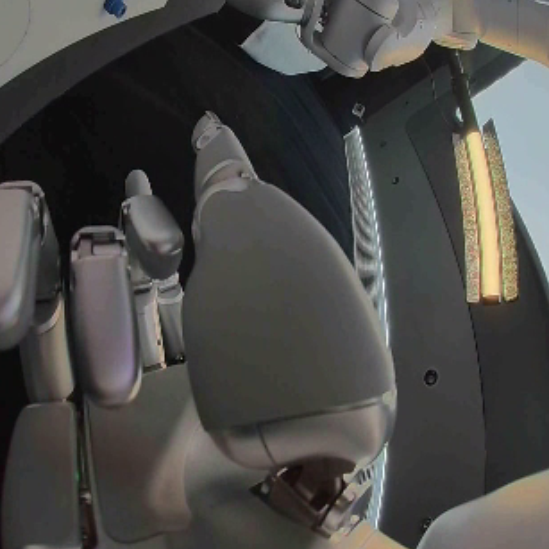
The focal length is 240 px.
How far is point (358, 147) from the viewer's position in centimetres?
235.4

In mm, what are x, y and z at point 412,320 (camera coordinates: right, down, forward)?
(787, 229, 1304)

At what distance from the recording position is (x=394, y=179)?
1.841m

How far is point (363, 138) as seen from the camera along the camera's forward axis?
2.373 meters

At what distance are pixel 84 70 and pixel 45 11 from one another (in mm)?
162

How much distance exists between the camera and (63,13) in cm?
9.9

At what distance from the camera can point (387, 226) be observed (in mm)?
1708

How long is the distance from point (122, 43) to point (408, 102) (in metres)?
2.692

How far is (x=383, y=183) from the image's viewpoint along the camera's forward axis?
190.6 centimetres

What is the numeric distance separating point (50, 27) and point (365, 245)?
186.1 centimetres

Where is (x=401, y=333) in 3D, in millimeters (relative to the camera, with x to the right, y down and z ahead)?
(724, 280, 1313)

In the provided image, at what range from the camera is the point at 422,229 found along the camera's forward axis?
148.9 centimetres

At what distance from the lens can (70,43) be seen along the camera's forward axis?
0.449 feet

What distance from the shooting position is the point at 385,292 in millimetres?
1489

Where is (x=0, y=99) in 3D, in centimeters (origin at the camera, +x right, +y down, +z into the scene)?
(-25.0, -12.5, 9.6)

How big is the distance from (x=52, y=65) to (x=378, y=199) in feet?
6.756
